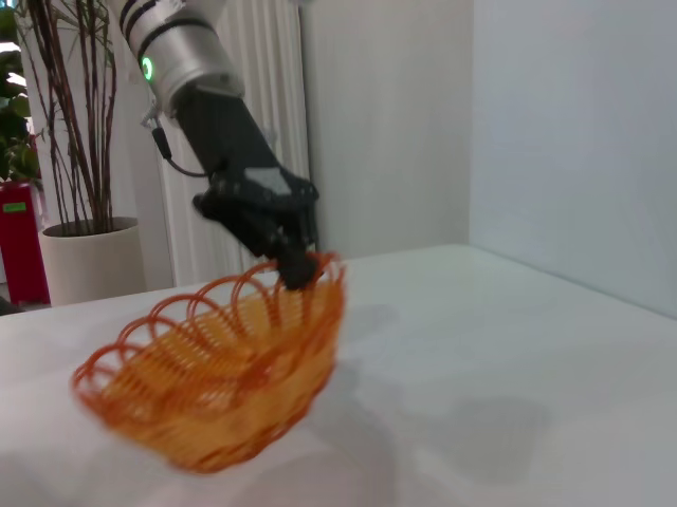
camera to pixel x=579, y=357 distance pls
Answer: 19.4 inches
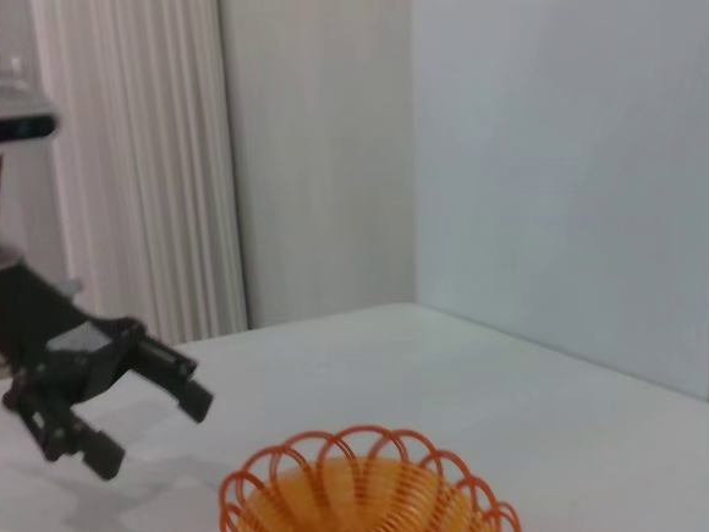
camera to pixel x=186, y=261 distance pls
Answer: 69.6 inches
